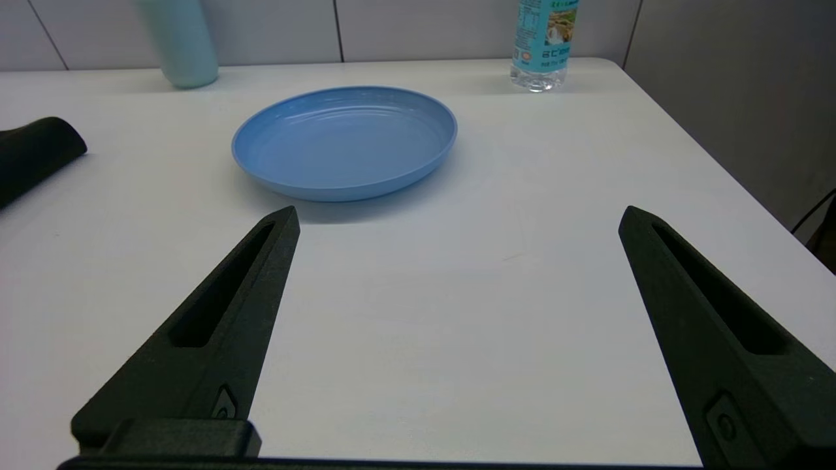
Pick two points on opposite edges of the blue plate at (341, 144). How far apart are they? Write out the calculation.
Real size: about 19.3 cm
Edge pixels: (233, 153), (455, 135)
Apparent size = sqrt((455 - 233)^2 + (153 - 135)^2) = 223 px
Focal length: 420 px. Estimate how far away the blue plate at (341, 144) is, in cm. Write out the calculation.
Depth = focal length * real size / apparent size = 420 * 19.3 / 223 = 36.3 cm
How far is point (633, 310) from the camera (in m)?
0.236
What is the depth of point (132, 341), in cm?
22.8
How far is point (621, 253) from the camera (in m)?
0.274
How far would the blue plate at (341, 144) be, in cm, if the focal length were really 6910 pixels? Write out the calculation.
Depth = focal length * real size / apparent size = 6910 * 19.3 / 223 = 598.0 cm
